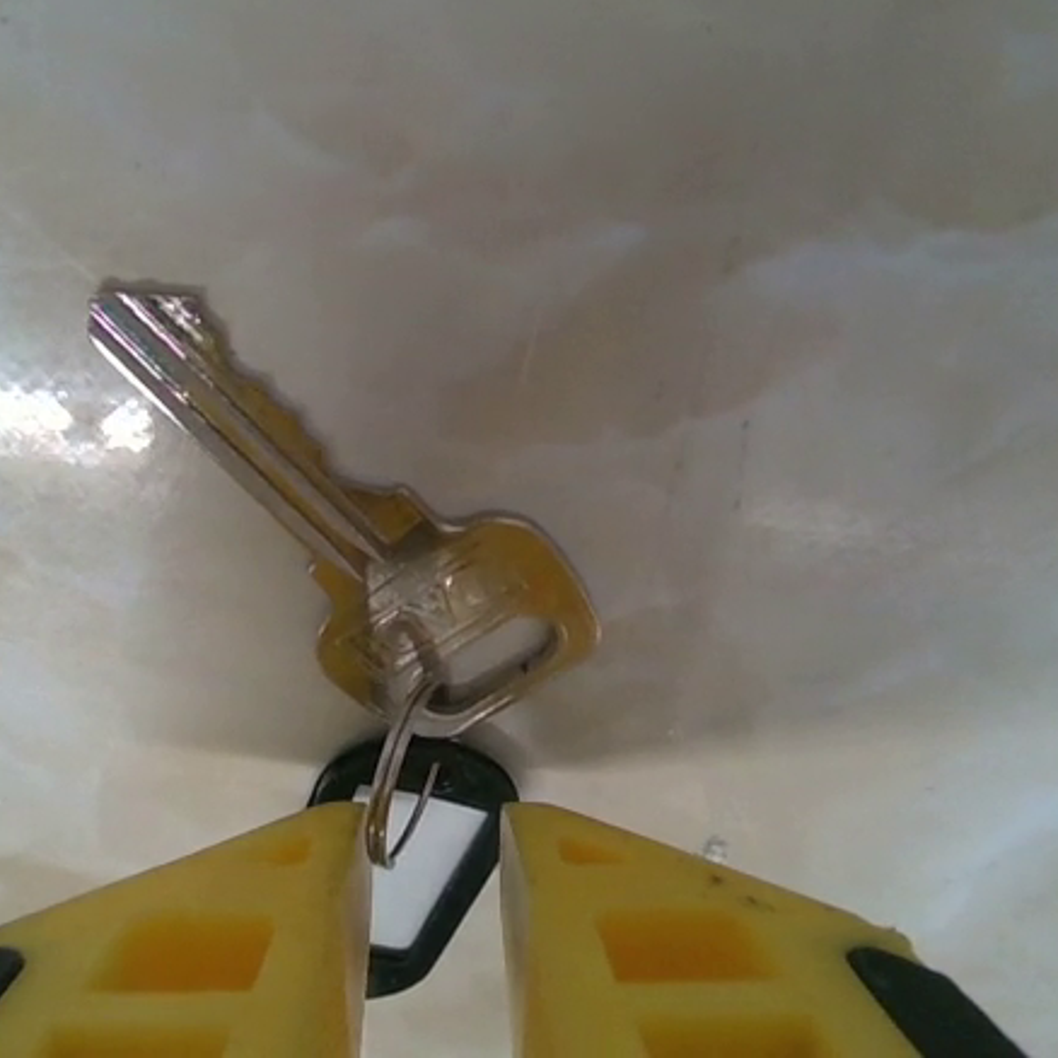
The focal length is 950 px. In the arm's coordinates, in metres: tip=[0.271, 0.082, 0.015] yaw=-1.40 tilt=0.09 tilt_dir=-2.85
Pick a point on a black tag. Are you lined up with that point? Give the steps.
Black tag: pixel (472, 781)
Spot straight below the gripper: (438, 788)
Error right in the image ≈ 0.004 m
Error up in the image ≈ 0.000 m
Image right, in the arm's axes = (cos(yaw), sin(yaw)) = (cos(-1.40), sin(-1.40)) = (0.170, -0.985)
Image up, in the arm's axes = (-sin(yaw), cos(yaw)) = (0.985, 0.170)
Move = error right × image right + error up × image up = 0.004 × (0.170, -0.985) + 0.000 × (0.985, 0.170) = (0.001, -0.004) m
New position = tip + move = (0.271, 0.082) + (0.001, -0.004) = (0.272, 0.078) m
Distance to move = √(0.001² + (-0.004)²) = 0.004 m
Lined up (within 0.02 m)? 0.004 < 0.02, so yes
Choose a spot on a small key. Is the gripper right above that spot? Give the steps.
Small key: pixel (392, 561)
Spot straight below the gripper: (438, 788)
Error right in the image ≈ -0.004 m
Error up in the image ≈ 0.029 m
Image right, in the arm's axes = (cos(yaw), sin(yaw)) = (cos(-1.40), sin(-1.40)) = (0.170, -0.985)
Image up, in the arm's axes = (-sin(yaw), cos(yaw)) = (0.985, 0.170)
Move = error right × image right + error up × image up = -0.004 × (0.170, -0.985) + 0.029 × (0.985, 0.170) = (0.028, 0.009) m
New position = tip + move = (0.271, 0.082) + (0.028, 0.009) = (0.299, 0.091) m
Distance to move = √(0.028² + 0.009²) = 0.029 m
Lined up (within 0.02 m)? 0.029 ≥ 0.02, so no
